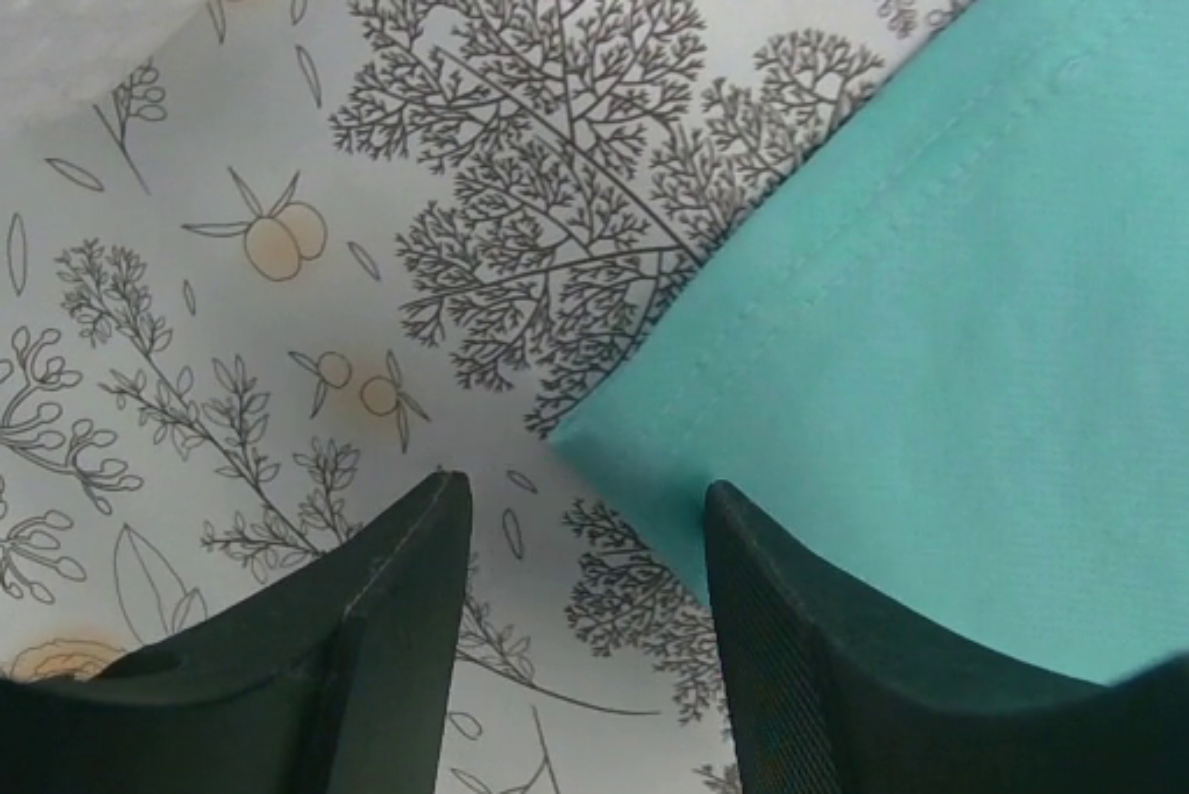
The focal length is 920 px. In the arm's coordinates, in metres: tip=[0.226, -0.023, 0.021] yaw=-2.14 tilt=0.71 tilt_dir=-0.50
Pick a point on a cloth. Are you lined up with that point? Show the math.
Cloth: pixel (1020, 348)
Going straight down, the gripper lands at: (580, 490)
Error right in the picture: about 0.069 m
Error up in the picture: about 0.025 m
Picture right, in the arm's axes = (cos(yaw), sin(yaw)) = (cos(-2.14), sin(-2.14)) = (-0.539, -0.842)
Picture up, in the arm's axes = (-sin(yaw), cos(yaw)) = (0.842, -0.539)
Move = error right * picture right + error up * picture up = 0.069 * (-0.539, -0.842) + 0.025 * (0.842, -0.539) = (-0.016, -0.072) m
Goal = tip + move = (0.226, -0.023) + (-0.016, -0.072) = (0.210, -0.095) m
Length of the move = sqrt((-0.016)^2 + (-0.072)^2) = 0.074 m
Lined up (within 0.02 m)? 0.074 >= 0.02, so no
